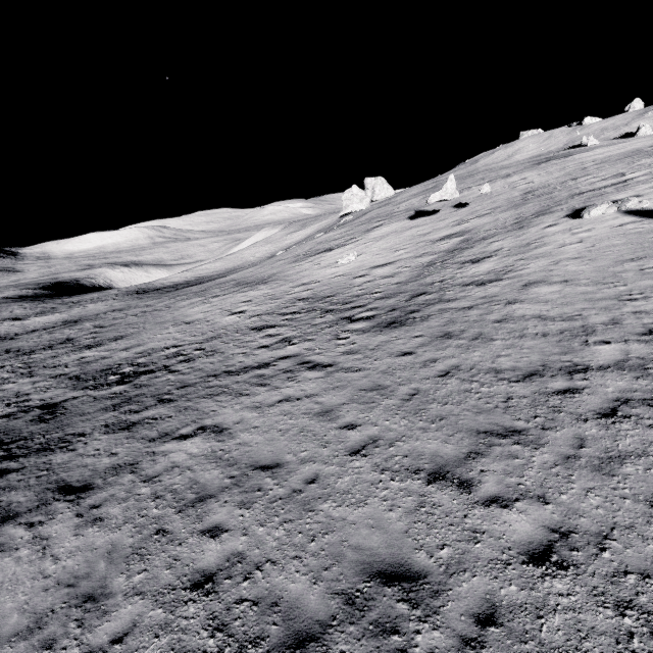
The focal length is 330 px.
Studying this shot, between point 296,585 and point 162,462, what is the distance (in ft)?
19.8

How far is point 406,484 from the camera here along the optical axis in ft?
23.0

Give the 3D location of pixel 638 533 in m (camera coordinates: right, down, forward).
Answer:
(4.85, 3.22, 5.08)

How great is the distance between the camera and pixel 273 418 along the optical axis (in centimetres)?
1061

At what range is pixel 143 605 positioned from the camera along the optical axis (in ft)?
19.2

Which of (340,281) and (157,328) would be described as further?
(157,328)

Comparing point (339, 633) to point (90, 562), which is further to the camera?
point (90, 562)

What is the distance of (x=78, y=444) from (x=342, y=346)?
10.7 m

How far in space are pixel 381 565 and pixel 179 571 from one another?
3905 millimetres

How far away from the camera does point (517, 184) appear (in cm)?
3425

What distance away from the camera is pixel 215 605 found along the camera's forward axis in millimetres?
5562

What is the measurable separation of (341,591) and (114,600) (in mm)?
4302

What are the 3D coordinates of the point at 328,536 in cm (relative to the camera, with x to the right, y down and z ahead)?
(3, 405, 630)

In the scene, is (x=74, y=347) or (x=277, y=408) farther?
(x=74, y=347)

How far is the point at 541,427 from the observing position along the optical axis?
7570 mm

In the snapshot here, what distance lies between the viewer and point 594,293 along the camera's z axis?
41.1ft

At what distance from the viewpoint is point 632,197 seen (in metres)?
18.9

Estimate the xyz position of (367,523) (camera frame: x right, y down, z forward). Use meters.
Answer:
(0.80, 3.84, 6.36)

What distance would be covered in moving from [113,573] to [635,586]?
29.2 feet

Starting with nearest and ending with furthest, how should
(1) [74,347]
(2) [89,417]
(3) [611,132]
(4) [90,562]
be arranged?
(4) [90,562] → (2) [89,417] → (1) [74,347] → (3) [611,132]

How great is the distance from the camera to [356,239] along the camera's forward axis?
37406 mm

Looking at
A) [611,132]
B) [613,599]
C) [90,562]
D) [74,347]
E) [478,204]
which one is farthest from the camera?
[611,132]

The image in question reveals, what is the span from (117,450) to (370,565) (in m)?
9.38
